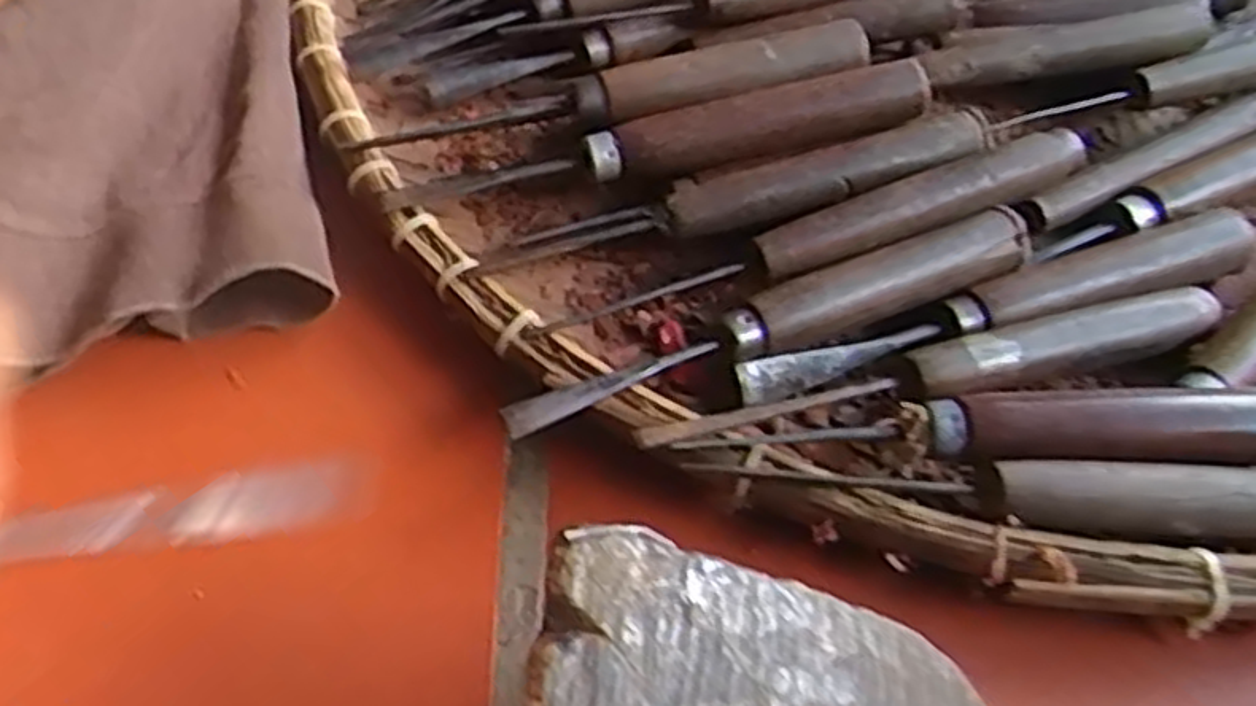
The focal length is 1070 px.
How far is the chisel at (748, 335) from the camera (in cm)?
30.8
